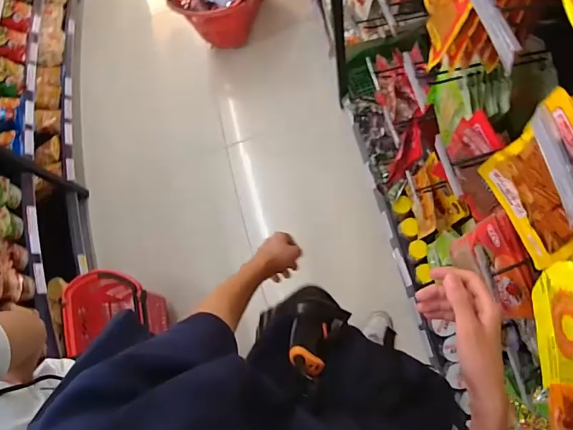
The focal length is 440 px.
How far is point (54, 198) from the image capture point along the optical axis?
1607 mm

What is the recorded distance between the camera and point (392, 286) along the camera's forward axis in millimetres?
1451

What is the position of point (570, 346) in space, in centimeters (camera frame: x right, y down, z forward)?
(34.1, 16.6, 44.4)

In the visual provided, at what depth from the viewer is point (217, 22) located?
153.2cm

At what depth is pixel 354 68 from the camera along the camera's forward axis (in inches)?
58.87

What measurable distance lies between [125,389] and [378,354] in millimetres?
500

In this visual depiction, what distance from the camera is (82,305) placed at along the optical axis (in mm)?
1374

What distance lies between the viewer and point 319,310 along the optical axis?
679 mm

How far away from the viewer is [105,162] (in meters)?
1.77

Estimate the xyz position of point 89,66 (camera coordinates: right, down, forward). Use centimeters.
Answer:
(-97.9, -69.0, 189.2)

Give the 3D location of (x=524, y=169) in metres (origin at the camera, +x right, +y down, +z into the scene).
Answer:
(0.289, -0.059, 0.486)

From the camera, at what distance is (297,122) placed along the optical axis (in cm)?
174.9

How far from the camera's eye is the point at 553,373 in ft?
1.62
